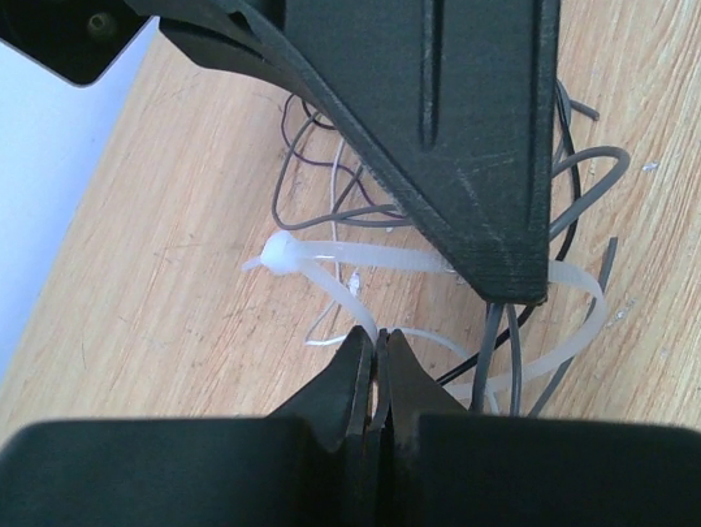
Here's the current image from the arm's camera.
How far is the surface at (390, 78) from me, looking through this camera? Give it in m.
0.105 m.
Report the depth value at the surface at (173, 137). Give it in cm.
48.3 cm.
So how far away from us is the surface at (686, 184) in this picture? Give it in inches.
7.0 in.
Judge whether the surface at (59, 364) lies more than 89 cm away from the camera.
No.
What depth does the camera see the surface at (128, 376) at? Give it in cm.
38.6 cm.
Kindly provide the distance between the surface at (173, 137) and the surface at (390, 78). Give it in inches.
16.6 in.
